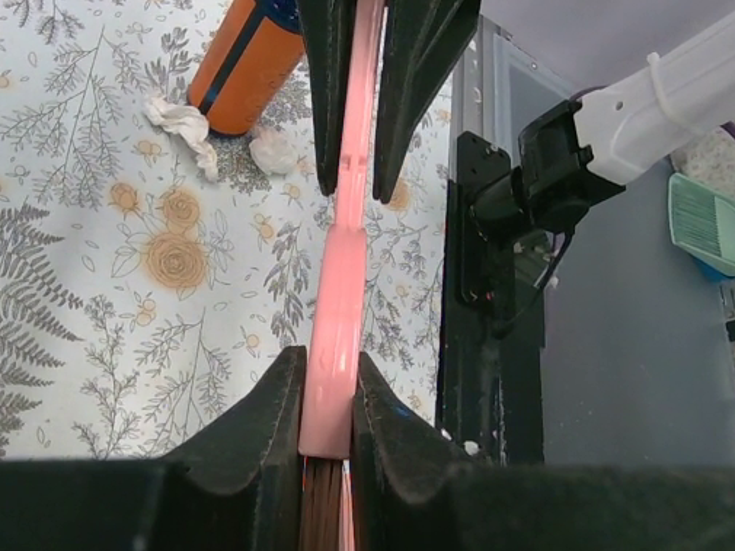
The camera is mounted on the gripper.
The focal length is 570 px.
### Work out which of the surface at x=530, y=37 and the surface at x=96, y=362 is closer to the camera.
the surface at x=96, y=362

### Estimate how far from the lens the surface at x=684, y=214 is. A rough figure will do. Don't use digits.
eighty-two centimetres

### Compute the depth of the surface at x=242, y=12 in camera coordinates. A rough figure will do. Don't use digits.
thirty-five centimetres

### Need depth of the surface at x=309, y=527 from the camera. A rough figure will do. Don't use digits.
eleven centimetres

